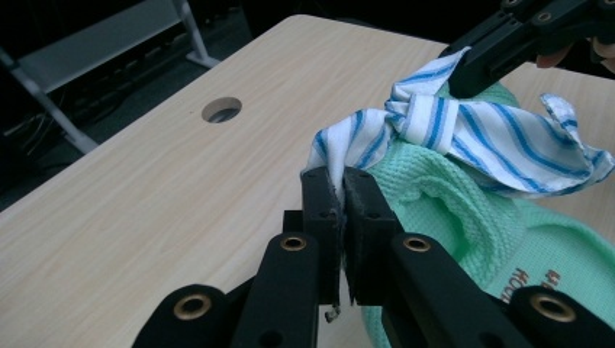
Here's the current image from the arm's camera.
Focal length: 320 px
Find the real distance, not the image one, between the striped cloth @ (341,154) and the green knit @ (466,224).
A) 5.1 cm
B) 3.0 cm
A
Camera-to-green knit @ (466,224) range?
A) 15.5 cm
B) 11.0 cm
B
the striped cloth @ (341,154) further from lens than point (258,125)
A) No
B) Yes
A
Which has the larger distance to the camera, point (6,197) or point (586,242)?
A) point (586,242)
B) point (6,197)
B
For the log: distance between point (6,197) and point (139,234)?
A) 221.9 cm
B) 92.4 cm
C) 143.2 cm
C
Need the farther of point (139,234) and point (132,116) from the camera.
A) point (139,234)
B) point (132,116)
B
